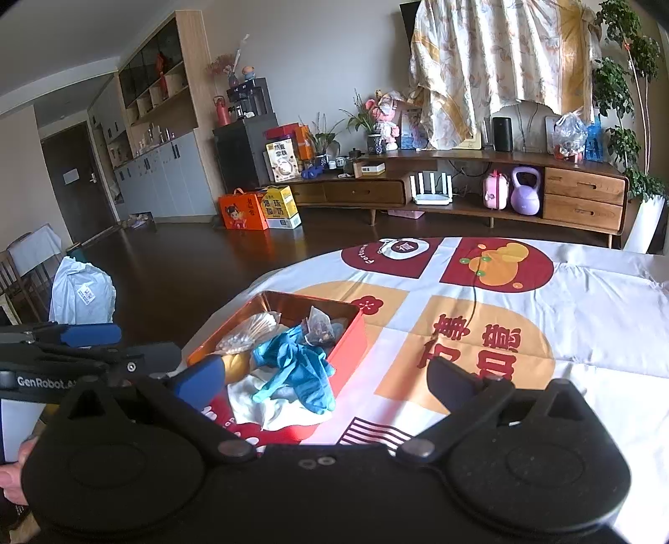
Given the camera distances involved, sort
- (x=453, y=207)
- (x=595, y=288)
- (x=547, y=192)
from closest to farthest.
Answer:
1. (x=595, y=288)
2. (x=547, y=192)
3. (x=453, y=207)

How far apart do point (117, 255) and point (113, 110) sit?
228.3cm

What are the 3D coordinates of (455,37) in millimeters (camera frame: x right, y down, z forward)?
(738, -1424, 1254)

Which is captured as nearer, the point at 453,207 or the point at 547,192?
the point at 547,192

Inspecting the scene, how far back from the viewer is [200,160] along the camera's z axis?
2631 millimetres

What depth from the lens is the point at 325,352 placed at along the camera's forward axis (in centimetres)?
33.4

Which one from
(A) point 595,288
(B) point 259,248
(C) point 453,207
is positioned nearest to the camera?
(A) point 595,288

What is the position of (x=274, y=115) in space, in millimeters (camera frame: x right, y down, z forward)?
(-451, -1438, 2341)

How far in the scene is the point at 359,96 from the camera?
1.900 m

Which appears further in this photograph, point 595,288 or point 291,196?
point 291,196

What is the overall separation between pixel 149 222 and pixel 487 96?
167.84 inches

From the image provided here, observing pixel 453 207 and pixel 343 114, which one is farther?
pixel 343 114

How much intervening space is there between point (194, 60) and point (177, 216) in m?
1.850

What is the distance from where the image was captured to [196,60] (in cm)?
219.6

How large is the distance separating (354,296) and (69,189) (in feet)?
18.138

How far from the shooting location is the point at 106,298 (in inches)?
31.44

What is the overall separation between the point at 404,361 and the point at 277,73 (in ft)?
8.384

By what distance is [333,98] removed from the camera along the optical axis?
2011 mm

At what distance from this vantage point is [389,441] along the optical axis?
0.965ft

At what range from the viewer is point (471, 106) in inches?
57.13

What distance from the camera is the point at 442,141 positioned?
170.4 centimetres

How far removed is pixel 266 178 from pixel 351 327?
225.2cm

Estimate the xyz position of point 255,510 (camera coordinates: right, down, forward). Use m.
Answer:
(-0.012, 0.036, 0.040)
